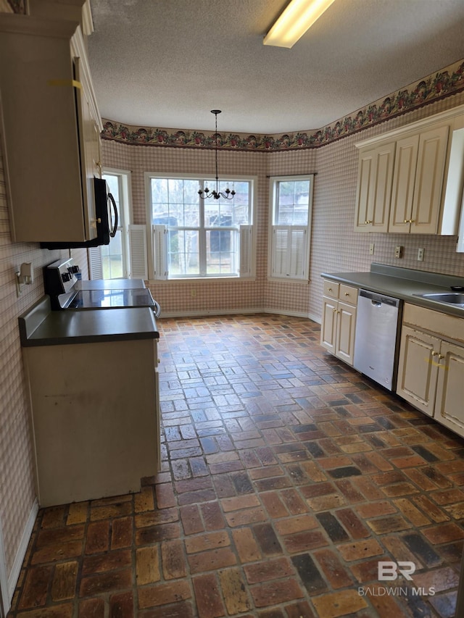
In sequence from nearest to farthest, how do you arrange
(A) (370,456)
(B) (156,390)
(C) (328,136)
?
(B) (156,390) < (A) (370,456) < (C) (328,136)

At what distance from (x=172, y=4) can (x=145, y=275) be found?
147 inches

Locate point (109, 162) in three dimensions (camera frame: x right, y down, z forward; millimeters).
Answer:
(-1600, -1919, 5113)

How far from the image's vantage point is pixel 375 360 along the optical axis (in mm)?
3375

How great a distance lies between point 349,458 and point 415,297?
1273 mm

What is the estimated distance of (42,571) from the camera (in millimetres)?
1621

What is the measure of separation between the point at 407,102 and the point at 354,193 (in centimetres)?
113

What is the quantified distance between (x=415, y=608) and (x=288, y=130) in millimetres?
5500

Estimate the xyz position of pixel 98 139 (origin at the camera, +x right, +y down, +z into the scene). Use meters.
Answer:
(-0.96, -1.22, 2.81)

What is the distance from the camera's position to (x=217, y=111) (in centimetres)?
461

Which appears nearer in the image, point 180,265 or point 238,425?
point 238,425

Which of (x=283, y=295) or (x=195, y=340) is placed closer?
(x=195, y=340)

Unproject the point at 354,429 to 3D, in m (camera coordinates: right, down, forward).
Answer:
(0.87, 0.85, 2.77)

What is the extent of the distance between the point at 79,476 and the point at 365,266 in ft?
12.0

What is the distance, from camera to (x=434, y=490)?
2135 mm

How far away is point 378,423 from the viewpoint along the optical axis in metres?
2.86

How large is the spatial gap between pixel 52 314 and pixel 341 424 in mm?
2085

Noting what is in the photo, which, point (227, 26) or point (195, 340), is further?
point (195, 340)

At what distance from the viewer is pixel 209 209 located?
5.89 metres

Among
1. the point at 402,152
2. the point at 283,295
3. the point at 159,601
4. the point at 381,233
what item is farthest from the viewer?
the point at 283,295

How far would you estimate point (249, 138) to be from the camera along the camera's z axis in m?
5.78

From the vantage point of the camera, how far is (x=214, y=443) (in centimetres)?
257

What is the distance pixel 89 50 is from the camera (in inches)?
117
